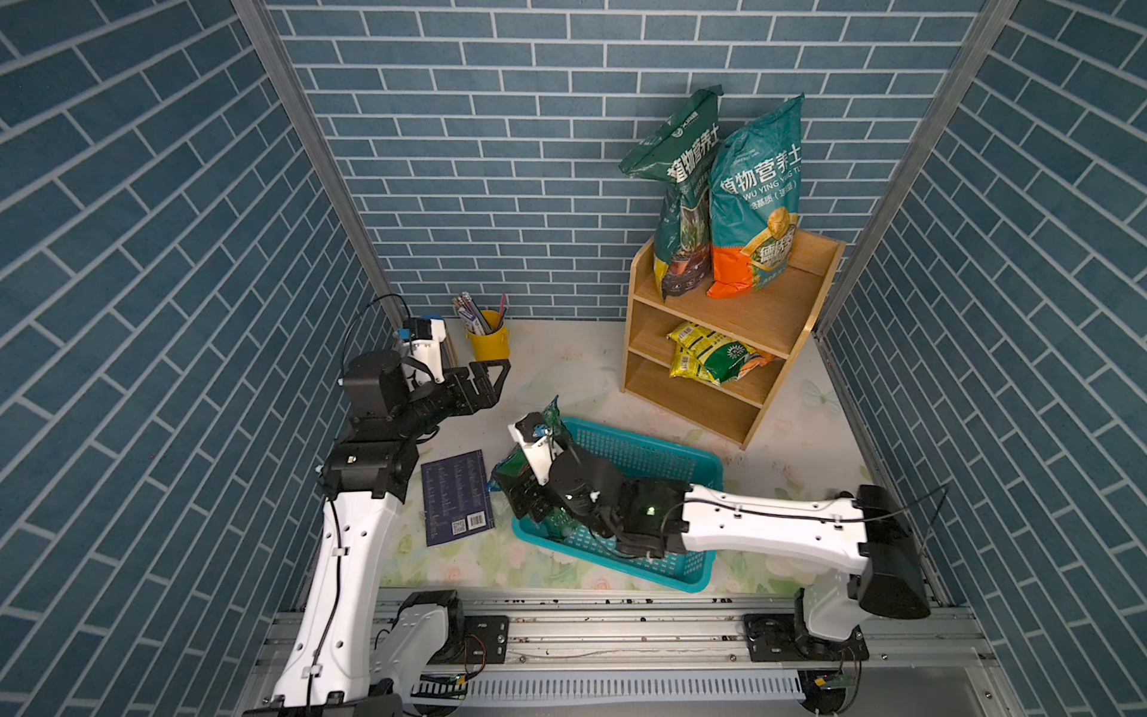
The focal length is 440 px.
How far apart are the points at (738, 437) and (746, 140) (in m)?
0.601
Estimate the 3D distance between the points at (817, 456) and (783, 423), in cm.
10.0
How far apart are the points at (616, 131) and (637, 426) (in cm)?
62.8
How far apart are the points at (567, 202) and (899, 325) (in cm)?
77.9
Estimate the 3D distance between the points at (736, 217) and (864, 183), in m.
0.450
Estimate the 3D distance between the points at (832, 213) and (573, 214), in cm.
59.1
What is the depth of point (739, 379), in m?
0.870
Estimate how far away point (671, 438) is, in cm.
101.3
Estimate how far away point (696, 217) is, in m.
0.704
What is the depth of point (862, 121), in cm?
85.8
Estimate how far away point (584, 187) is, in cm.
95.2
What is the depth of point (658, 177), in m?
0.672
